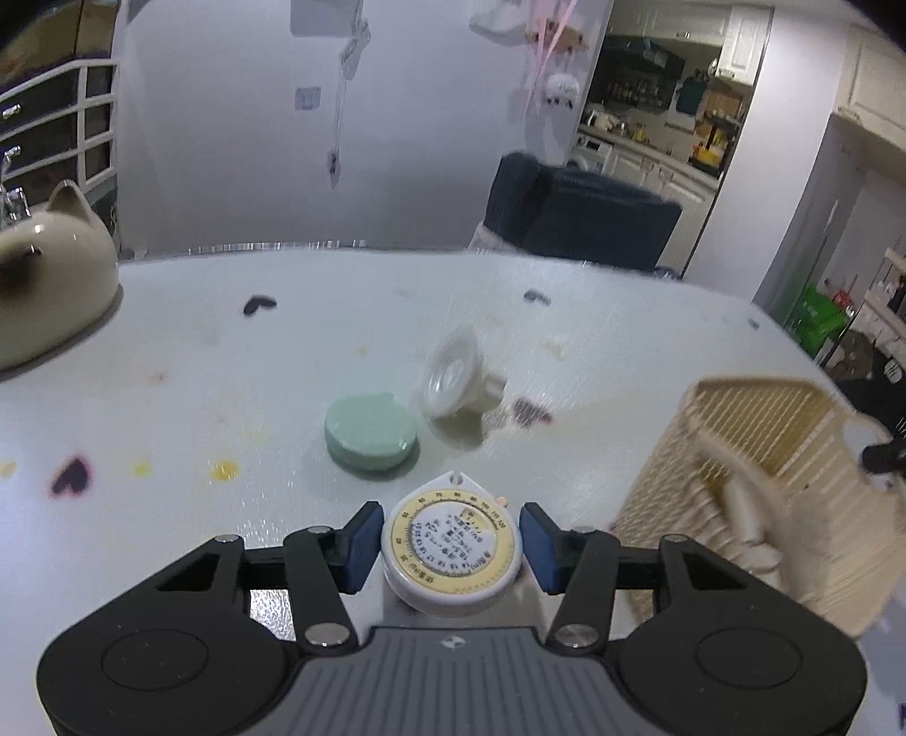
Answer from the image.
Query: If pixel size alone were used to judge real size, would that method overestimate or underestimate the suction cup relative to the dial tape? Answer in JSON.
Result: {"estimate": "underestimate"}
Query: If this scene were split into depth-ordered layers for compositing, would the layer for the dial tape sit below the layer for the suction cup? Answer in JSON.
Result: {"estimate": "no"}
